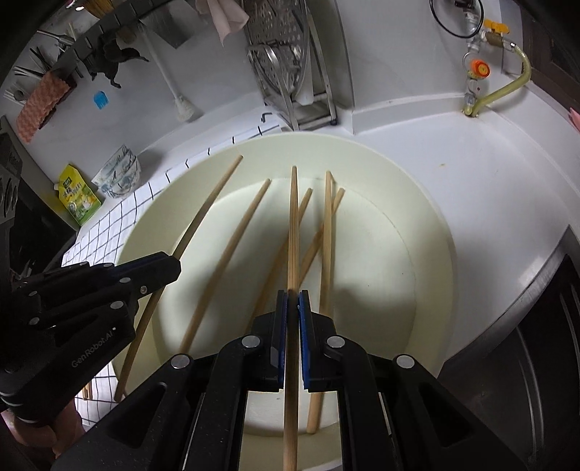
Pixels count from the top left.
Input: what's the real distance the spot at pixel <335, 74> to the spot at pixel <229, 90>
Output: A string stretched from the spot at pixel <335, 74> to the spot at pixel <229, 90> would measure 0.283m.
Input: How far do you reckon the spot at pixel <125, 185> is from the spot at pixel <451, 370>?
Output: distance from the spot at pixel <125, 185> to the spot at pixel <451, 370> is roughly 0.598m
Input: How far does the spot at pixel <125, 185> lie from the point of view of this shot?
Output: Judging by eye, the spot at pixel <125, 185> is 0.375m from the camera.
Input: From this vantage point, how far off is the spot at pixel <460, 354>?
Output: The spot at pixel <460, 354> appears at a camera distance of 0.129m.
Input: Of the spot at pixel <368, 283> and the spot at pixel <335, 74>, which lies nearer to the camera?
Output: Between the spot at pixel <335, 74> and the spot at pixel <368, 283>, the nearer to the camera turns out to be the spot at pixel <368, 283>.
